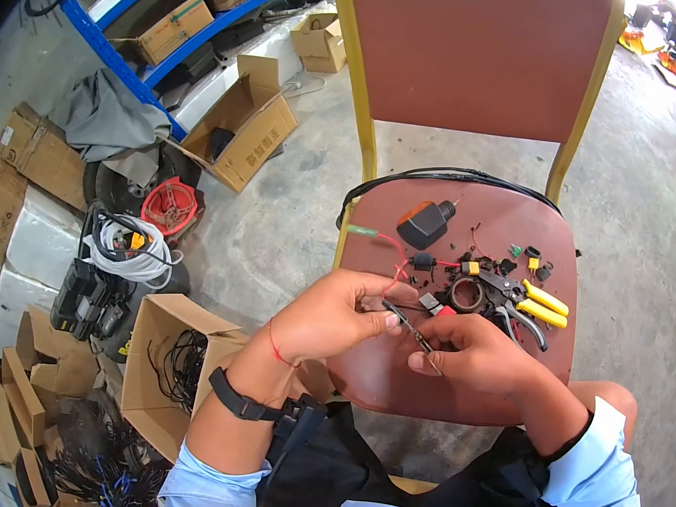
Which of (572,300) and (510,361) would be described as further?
(572,300)

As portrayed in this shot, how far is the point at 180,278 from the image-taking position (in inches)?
35.46

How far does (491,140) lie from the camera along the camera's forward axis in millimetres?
948

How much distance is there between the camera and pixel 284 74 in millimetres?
1289

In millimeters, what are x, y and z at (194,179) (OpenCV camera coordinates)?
(-642, -328, 1167)

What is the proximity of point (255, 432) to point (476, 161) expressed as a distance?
1033 millimetres

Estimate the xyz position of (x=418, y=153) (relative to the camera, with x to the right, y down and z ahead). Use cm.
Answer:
(28.1, -36.5, 100.1)

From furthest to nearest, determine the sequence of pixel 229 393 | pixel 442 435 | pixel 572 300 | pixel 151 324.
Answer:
1. pixel 151 324
2. pixel 442 435
3. pixel 572 300
4. pixel 229 393

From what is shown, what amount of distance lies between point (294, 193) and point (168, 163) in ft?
1.96

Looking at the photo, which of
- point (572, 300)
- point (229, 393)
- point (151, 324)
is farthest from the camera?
point (151, 324)

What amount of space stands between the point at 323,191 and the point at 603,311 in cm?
106.6

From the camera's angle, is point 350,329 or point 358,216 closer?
point 350,329

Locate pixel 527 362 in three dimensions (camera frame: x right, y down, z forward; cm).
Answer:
(17.9, 10.5, 22.7)

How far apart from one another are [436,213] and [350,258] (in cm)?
15.3

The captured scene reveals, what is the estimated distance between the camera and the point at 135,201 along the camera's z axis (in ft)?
3.58

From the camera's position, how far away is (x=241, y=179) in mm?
1098

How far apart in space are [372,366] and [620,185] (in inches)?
47.71

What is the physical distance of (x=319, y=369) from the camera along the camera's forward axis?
495 millimetres

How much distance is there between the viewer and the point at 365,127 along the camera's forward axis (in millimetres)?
479

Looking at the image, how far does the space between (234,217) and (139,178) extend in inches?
19.76

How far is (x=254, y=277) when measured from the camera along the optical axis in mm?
1001

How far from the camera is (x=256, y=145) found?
1.07m

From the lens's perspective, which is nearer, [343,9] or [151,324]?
[343,9]
